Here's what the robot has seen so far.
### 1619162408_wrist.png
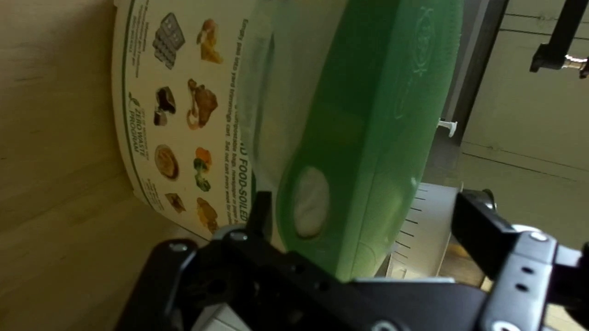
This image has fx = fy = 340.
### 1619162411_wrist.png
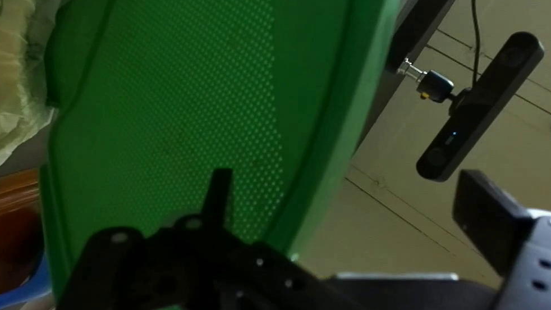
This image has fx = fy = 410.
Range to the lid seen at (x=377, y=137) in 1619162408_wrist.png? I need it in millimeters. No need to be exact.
164
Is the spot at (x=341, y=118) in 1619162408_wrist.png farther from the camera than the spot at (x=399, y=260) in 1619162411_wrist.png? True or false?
false
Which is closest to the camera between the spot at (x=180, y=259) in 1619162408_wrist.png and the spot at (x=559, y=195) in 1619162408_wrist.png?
spot at (x=180, y=259) in 1619162408_wrist.png
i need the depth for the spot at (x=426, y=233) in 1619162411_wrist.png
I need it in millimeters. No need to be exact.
1195
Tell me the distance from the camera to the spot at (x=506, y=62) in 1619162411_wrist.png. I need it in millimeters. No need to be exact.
402
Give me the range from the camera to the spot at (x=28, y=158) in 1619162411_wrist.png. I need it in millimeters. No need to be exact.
420
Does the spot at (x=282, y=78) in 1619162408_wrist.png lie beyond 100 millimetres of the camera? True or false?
true
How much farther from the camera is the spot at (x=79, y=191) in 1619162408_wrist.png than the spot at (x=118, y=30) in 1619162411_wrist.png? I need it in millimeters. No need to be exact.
40
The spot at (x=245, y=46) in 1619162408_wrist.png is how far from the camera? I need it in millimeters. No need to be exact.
190
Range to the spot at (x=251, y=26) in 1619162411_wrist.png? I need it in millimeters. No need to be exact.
171
